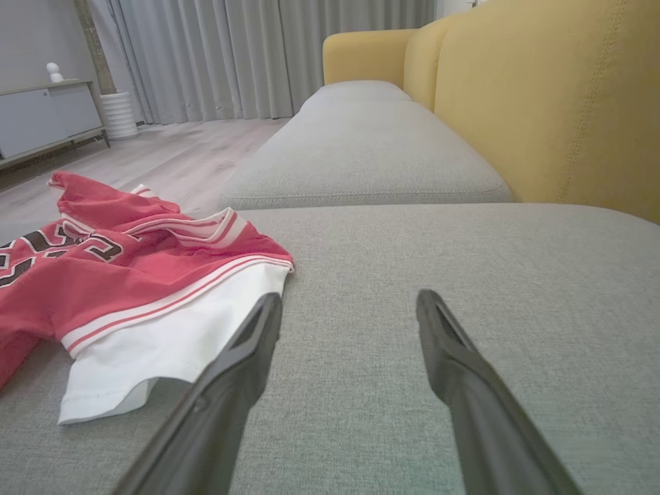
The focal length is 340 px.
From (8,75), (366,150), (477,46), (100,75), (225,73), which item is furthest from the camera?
(225,73)

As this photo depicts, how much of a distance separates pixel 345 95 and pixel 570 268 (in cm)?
162.2

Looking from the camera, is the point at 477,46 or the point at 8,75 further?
the point at 8,75

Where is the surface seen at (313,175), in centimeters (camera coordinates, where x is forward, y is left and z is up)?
(63.4, 3.0, 13.0)

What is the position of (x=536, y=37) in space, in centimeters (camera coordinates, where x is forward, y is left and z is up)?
(59.2, -36.0, 36.6)

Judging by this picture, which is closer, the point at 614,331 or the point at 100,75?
the point at 614,331

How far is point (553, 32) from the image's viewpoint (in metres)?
0.537

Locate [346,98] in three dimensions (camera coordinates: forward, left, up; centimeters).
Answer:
(158.5, -7.5, 67.1)

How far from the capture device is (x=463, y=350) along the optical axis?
0.082 m

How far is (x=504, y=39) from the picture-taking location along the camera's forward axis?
0.734 m

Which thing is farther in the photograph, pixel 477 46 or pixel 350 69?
pixel 350 69

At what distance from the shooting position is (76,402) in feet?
0.593

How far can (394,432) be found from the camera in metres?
0.164

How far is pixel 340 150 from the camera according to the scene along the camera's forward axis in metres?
0.719

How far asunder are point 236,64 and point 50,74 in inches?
60.07

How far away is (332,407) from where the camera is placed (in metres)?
0.178

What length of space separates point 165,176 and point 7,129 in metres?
0.938

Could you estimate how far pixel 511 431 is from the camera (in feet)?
0.196

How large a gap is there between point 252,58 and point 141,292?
370.1cm

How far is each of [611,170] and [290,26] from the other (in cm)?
347.4

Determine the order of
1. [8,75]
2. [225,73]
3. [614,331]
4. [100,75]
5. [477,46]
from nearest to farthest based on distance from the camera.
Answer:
1. [614,331]
2. [477,46]
3. [8,75]
4. [100,75]
5. [225,73]

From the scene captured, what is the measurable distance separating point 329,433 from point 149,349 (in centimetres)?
12.4

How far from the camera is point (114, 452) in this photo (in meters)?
0.164
